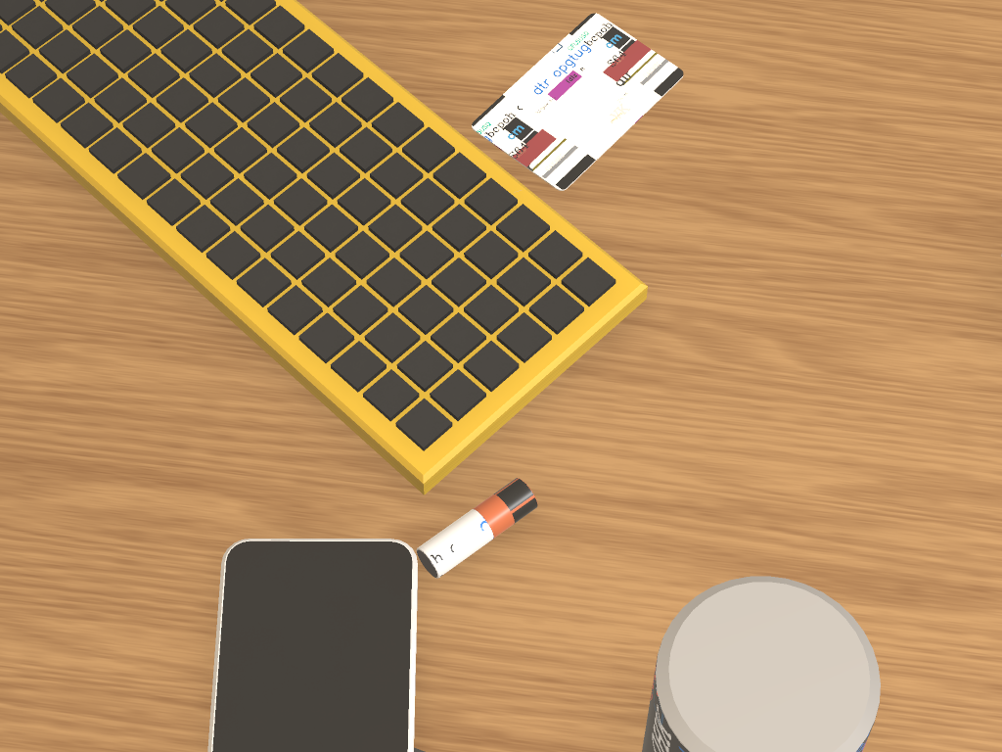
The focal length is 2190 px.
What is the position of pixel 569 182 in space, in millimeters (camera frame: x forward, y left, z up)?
(951, -29, 84)

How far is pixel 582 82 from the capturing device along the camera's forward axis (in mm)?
978

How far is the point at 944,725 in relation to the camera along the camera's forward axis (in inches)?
32.58

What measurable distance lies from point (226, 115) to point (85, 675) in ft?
0.840

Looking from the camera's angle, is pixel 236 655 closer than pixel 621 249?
Yes

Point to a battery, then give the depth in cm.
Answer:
(477, 528), 85.3 cm

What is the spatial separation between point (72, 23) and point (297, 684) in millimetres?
333

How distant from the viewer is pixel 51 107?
951 mm

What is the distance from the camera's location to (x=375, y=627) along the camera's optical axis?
0.838 m

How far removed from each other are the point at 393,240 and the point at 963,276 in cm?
24.1

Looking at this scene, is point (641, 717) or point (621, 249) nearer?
point (641, 717)

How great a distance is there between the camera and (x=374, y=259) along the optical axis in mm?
912

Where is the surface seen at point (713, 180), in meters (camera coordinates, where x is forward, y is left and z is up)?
(0.953, -0.092, 0.085)

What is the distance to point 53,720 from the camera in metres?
0.828

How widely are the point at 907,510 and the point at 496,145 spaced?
24.2 cm

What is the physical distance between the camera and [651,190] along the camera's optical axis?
37.40 inches

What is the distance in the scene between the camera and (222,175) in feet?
3.060

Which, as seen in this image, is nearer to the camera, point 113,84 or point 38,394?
point 38,394
